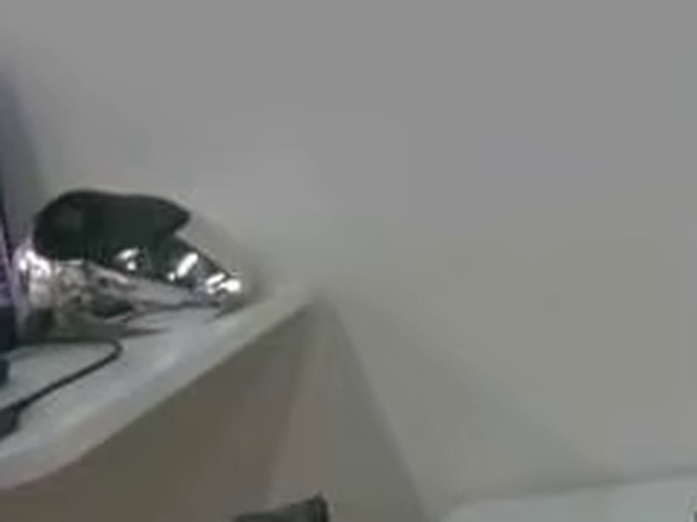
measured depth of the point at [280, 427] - 33.0 in.
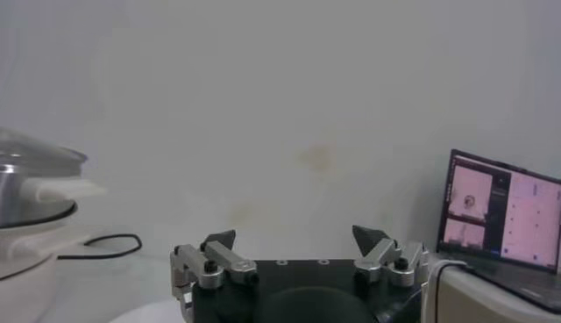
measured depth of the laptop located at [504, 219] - 28.0 in.
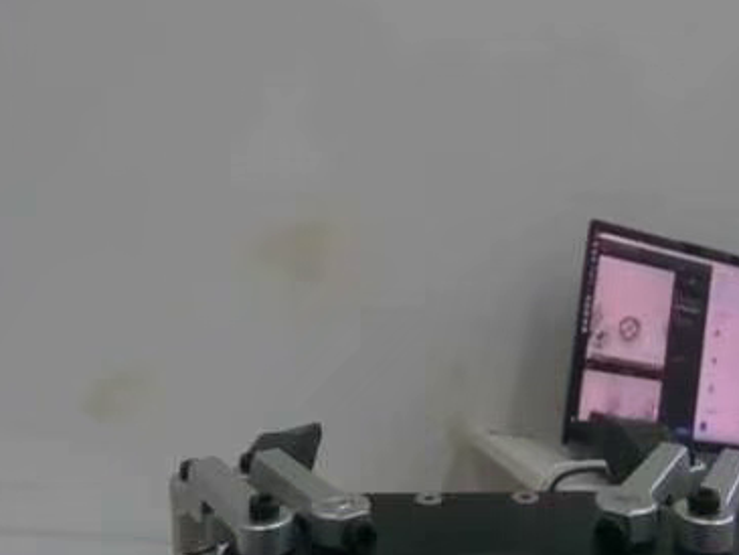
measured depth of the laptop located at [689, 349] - 29.9 in.
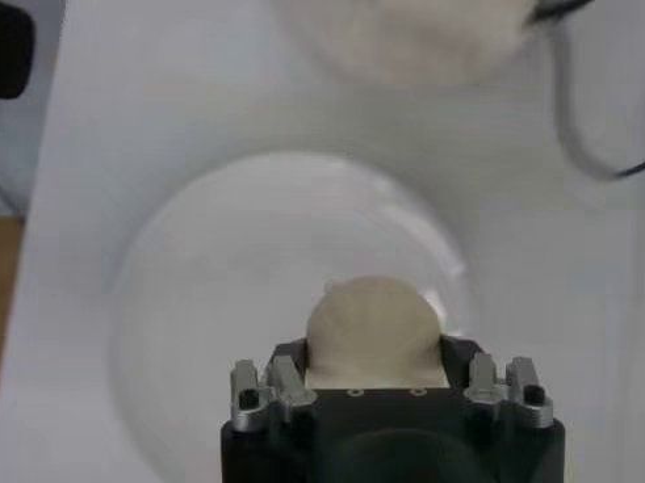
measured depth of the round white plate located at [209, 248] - 14.8 in.
